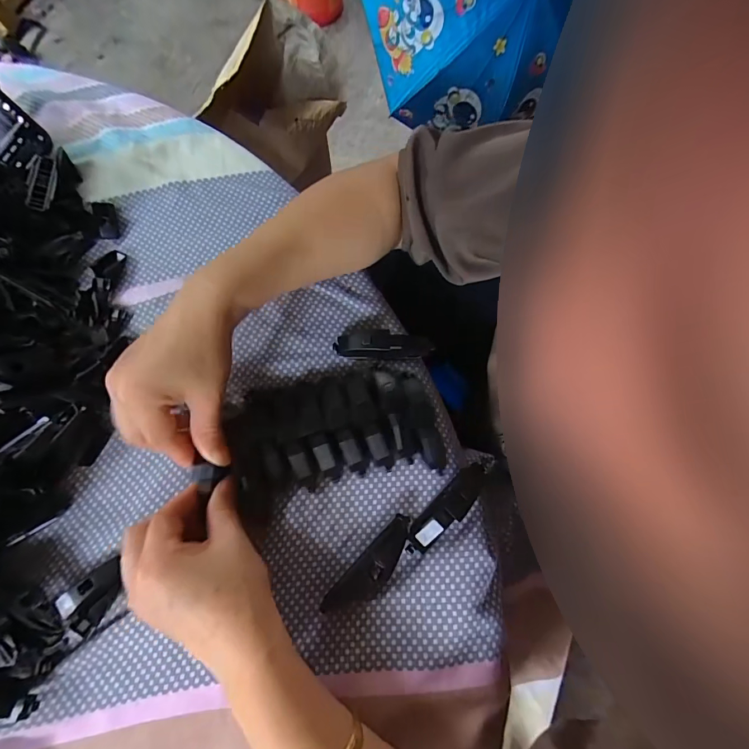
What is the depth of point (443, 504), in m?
0.266
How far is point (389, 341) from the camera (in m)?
0.302
